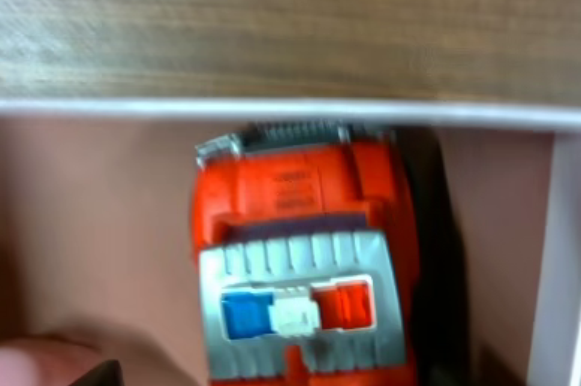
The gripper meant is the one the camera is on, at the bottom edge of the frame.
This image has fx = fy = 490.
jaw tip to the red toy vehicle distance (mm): 33
